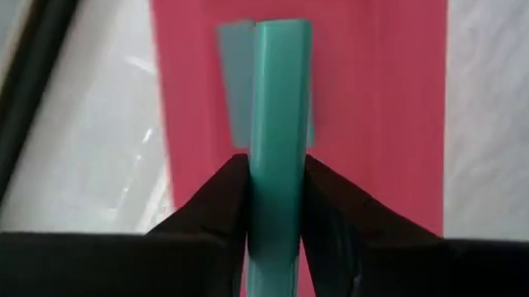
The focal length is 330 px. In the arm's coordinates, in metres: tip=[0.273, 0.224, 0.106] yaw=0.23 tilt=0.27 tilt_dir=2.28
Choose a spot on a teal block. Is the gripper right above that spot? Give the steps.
Teal block: pixel (279, 91)
Going straight down, the gripper lands at: (264, 173)
Offset right in the picture ≈ 0.004 m
Offset up in the picture ≈ 0.028 m
Picture right, in the arm's axes = (cos(yaw), sin(yaw)) = (cos(0.23), sin(0.23)) = (0.974, 0.228)
Picture up, in the arm's axes = (-sin(yaw), cos(yaw)) = (-0.228, 0.974)
Move = offset right × picture right + offset up × picture up = 0.004 × (0.974, 0.228) + 0.028 × (-0.228, 0.974) = (-0.002, 0.028) m
Goal = tip + move = (0.273, 0.224) + (-0.002, 0.028) = (0.271, 0.252) m
Length of the move = √((-0.002)² + 0.028²) = 0.028 m
Lined up (within 0.02 m)? 0.028 ≥ 0.02, so no
